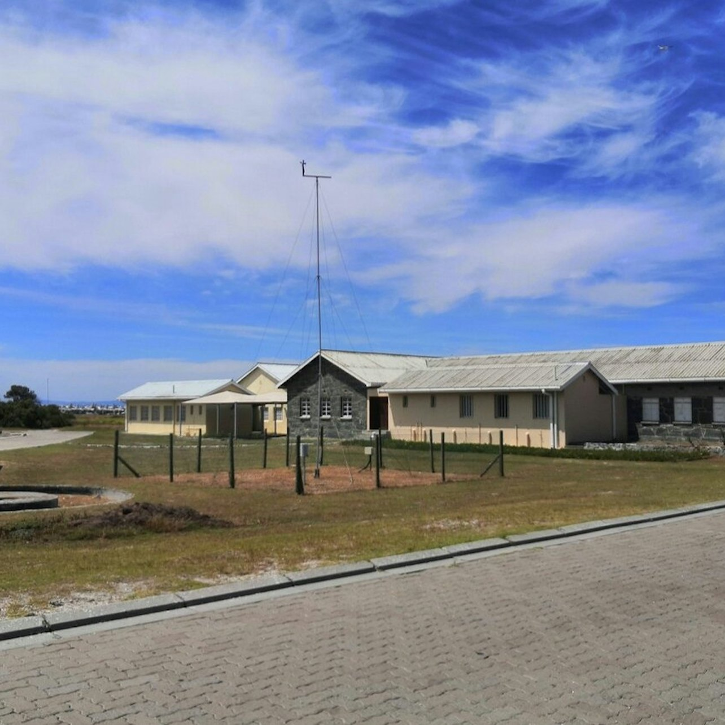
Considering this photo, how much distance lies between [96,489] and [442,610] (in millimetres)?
11983

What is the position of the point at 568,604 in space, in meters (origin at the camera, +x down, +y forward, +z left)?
(2.14, 7.06, -1.82)

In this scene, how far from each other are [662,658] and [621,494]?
36.2 ft

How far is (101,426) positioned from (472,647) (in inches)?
2625

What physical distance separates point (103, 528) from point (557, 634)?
782cm

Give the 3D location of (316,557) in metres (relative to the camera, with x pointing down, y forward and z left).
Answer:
(2.18, 8.96, 0.52)

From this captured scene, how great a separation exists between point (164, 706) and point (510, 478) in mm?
17757

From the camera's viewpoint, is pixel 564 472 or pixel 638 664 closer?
pixel 638 664

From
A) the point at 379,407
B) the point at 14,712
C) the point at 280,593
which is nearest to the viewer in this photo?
the point at 14,712

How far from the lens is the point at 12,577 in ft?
26.4

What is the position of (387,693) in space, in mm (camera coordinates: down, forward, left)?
(2025, 4879, -154)

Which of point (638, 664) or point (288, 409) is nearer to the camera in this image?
point (638, 664)

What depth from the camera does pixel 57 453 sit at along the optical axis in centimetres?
3150

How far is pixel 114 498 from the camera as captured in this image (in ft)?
53.7

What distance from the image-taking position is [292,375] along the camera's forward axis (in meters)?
46.3

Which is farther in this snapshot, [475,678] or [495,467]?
[495,467]

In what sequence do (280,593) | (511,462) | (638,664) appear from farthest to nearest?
1. (511,462)
2. (280,593)
3. (638,664)

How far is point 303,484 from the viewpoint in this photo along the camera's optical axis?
18125 millimetres

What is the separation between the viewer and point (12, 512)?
12.9m

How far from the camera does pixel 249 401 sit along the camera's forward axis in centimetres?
4669

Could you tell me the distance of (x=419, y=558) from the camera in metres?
8.91

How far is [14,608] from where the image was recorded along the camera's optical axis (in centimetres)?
660

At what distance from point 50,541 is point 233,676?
22.8 feet
